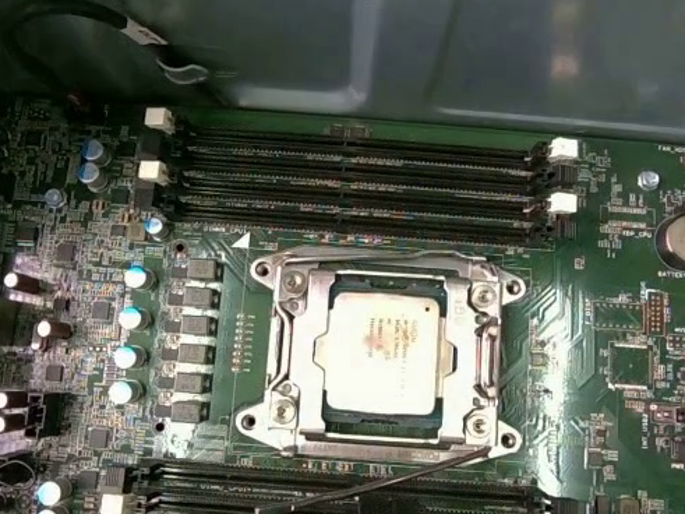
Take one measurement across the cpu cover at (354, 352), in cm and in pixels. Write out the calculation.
Physical span ≈ 8.3 cm
Edges: (268, 349), (500, 359)
Apparent span = √((500 - 268)² + (359 - 349)²) = 232 px
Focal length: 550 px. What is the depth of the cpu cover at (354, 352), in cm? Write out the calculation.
Distance = focal length × physical span / apparent span = 550 × 8.3 / 232 = 19.7 cm
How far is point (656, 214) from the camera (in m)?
0.21
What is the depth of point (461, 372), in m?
0.20
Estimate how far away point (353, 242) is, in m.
0.21
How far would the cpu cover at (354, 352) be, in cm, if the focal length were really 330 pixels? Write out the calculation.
Distance = focal length × physical span / apparent span = 330 × 8.3 / 232 = 11.8 cm
